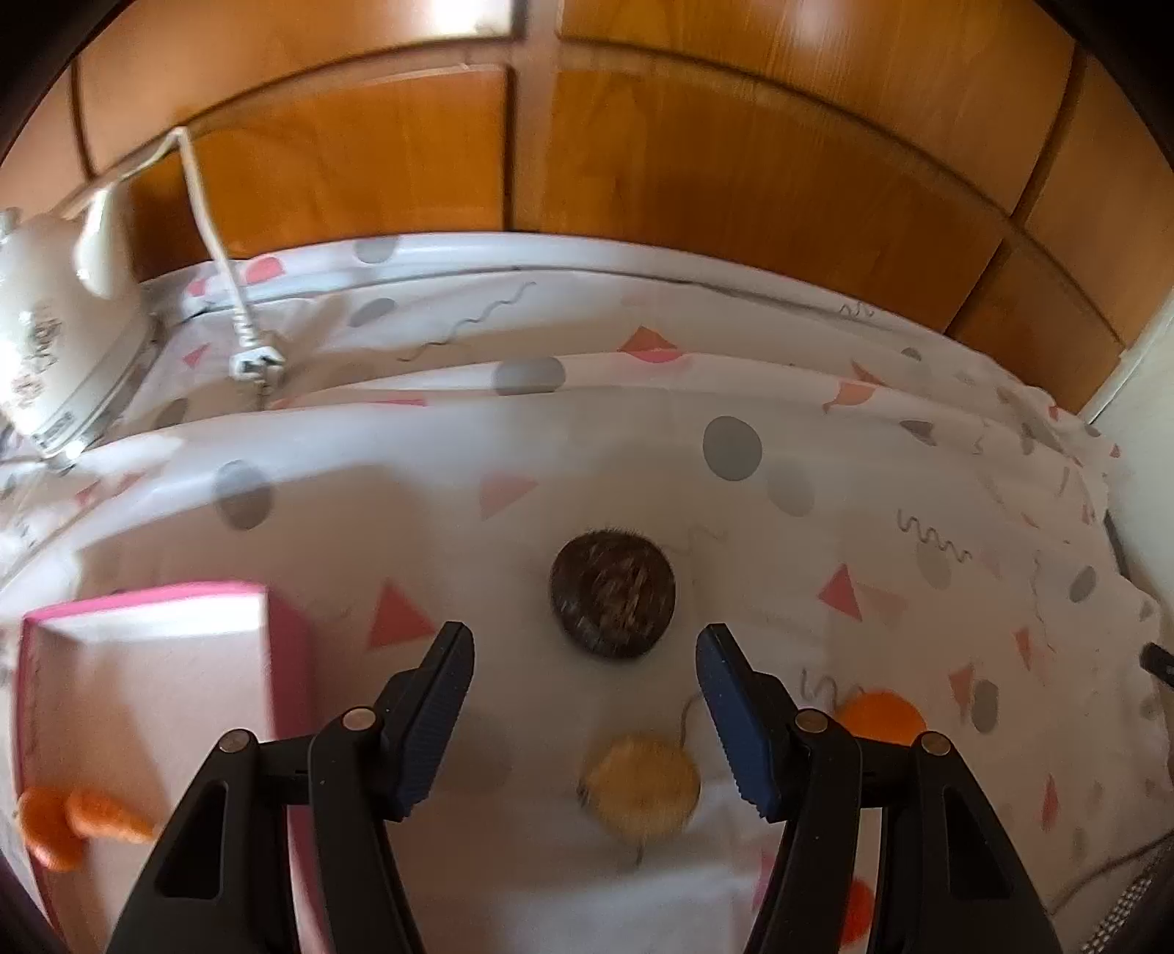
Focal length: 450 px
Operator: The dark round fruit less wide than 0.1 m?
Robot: Yes
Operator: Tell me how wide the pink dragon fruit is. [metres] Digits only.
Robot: No pink dragon fruit in this image
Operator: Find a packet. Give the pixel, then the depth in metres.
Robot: No packet in this image
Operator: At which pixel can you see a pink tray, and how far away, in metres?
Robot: (x=283, y=661), 0.112 m
